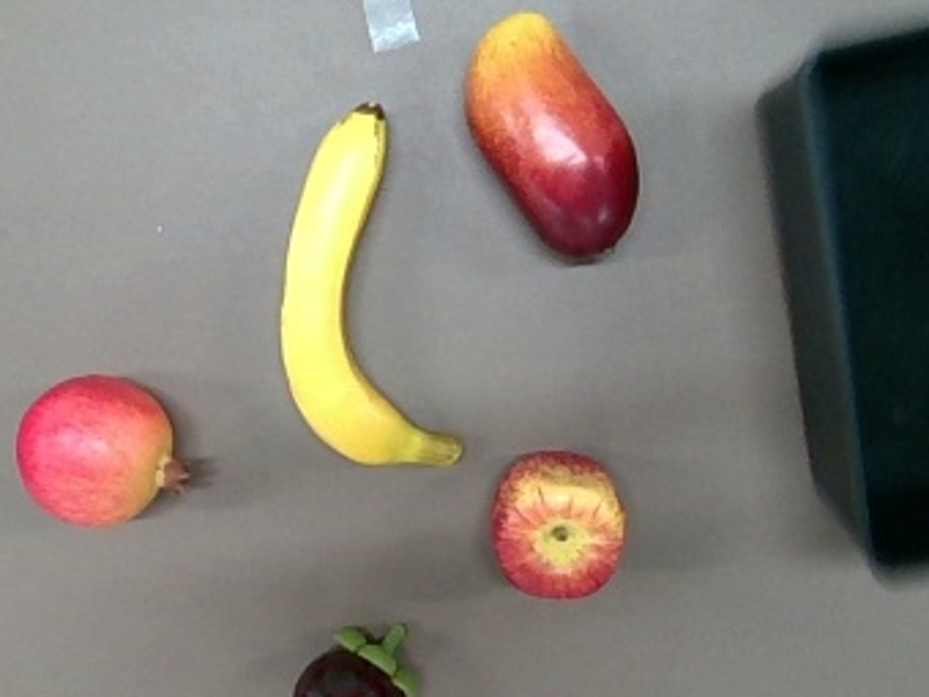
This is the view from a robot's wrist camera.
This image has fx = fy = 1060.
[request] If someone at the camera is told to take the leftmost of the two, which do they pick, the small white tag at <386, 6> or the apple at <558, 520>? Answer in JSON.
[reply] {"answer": "the small white tag"}
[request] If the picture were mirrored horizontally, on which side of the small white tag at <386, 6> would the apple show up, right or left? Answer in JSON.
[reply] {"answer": "left"}
